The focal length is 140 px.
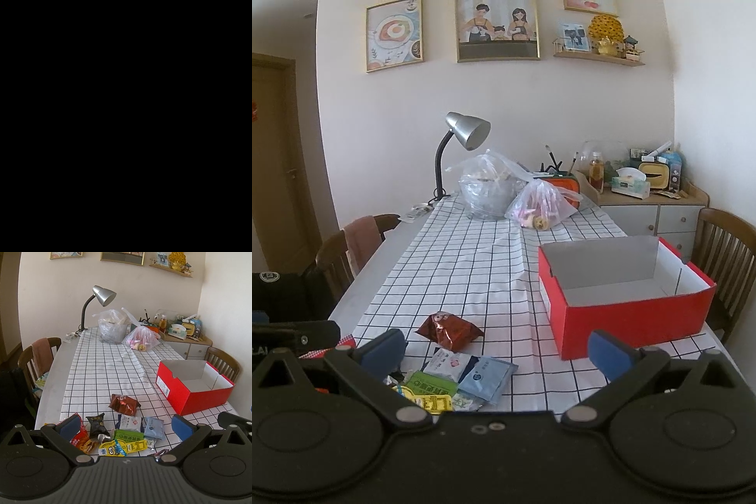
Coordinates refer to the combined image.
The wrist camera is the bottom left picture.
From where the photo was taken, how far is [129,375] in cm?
65.2

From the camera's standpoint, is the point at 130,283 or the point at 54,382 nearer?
the point at 54,382

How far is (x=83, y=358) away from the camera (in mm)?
751

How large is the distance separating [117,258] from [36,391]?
121.8 cm

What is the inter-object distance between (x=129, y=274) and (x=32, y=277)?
858 millimetres

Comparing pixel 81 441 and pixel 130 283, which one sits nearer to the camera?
pixel 81 441

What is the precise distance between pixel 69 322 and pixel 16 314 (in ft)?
6.907

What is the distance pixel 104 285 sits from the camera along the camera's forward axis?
3.453 ft

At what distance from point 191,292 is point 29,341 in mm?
1713

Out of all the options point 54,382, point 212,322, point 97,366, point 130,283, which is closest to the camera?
point 54,382

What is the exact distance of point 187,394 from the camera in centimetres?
41.4

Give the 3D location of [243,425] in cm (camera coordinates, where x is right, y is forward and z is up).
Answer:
(11.8, 10.4, -4.7)

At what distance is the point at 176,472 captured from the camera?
4.8 cm

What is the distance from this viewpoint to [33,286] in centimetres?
86.8

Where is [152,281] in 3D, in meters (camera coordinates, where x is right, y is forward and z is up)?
(0.242, 1.126, 0.898)

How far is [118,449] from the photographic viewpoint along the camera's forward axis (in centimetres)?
31.9

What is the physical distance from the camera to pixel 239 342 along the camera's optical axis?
0.943m

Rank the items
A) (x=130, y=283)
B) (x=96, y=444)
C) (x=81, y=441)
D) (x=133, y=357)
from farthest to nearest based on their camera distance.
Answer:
1. (x=130, y=283)
2. (x=133, y=357)
3. (x=96, y=444)
4. (x=81, y=441)

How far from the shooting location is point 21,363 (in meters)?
0.664

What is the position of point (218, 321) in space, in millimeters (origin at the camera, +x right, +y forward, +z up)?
(918, 1140, 567)

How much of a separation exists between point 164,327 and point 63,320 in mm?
897

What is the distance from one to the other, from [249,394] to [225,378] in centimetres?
70.2

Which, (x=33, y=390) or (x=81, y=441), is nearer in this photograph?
(x=81, y=441)
